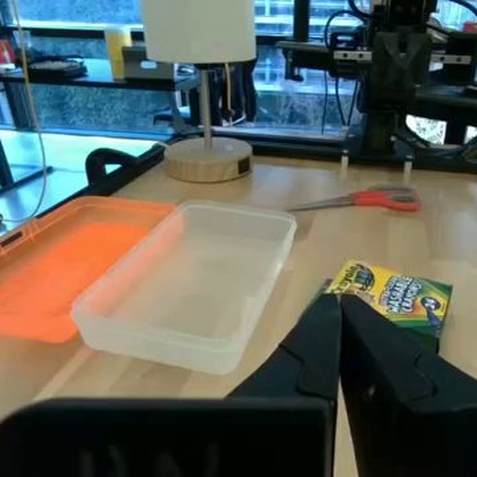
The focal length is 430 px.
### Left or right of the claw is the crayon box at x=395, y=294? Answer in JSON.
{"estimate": "right"}

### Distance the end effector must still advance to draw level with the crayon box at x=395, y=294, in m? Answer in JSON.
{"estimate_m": 0.226}

